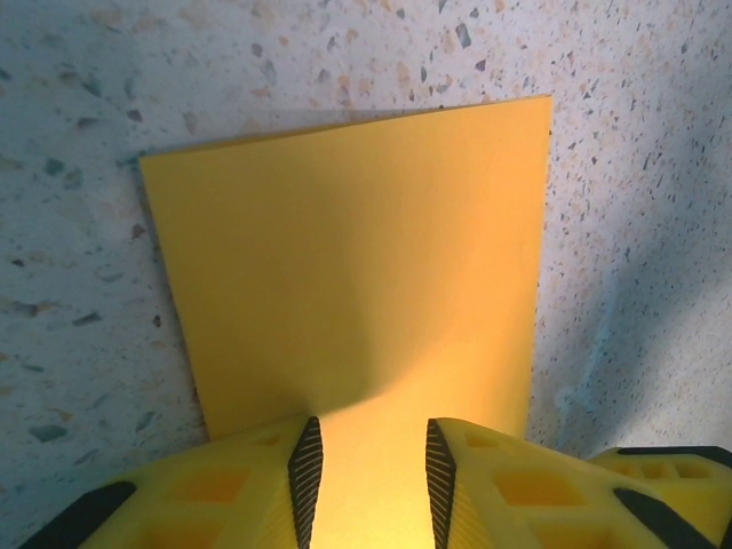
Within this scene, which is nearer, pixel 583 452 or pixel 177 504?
pixel 177 504

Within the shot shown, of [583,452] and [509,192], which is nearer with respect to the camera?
[509,192]

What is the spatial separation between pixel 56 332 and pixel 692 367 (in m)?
0.311

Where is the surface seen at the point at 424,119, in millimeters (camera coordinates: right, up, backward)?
(12, 30, -87)

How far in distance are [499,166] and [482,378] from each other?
58mm

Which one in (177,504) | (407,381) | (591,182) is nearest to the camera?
(177,504)

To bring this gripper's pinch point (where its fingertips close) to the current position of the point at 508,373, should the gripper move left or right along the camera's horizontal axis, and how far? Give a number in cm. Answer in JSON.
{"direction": "right", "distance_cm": 4.1}

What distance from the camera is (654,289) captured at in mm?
187

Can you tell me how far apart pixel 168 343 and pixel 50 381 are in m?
0.016

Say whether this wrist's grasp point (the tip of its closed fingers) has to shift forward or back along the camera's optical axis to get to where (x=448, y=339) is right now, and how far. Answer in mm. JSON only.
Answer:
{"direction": "forward", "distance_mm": 18}

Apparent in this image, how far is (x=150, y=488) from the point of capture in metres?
0.061

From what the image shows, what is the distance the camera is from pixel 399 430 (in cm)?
11.0

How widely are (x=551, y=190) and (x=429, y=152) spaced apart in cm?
4.9

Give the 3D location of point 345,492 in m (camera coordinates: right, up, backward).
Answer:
(-0.005, -0.052, -0.105)

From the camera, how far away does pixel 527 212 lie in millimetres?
116

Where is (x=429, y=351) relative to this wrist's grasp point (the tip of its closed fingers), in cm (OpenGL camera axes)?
(1.4, 1.5, -1.5)

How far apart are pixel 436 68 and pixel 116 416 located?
83mm

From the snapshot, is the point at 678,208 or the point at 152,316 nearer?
the point at 152,316

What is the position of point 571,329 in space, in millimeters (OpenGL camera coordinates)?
(70, -19, -152)

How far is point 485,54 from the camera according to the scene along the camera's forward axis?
0.303 ft

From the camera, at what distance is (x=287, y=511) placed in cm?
6.7

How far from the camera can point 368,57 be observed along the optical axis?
0.077 metres

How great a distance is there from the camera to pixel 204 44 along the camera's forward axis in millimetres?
61

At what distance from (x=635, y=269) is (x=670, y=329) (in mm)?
72

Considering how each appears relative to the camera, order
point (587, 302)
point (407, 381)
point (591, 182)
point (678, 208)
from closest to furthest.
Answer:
point (407, 381) < point (591, 182) < point (587, 302) < point (678, 208)

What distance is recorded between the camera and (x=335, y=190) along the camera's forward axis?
0.079 metres

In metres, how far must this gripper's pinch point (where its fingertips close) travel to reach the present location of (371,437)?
0.012
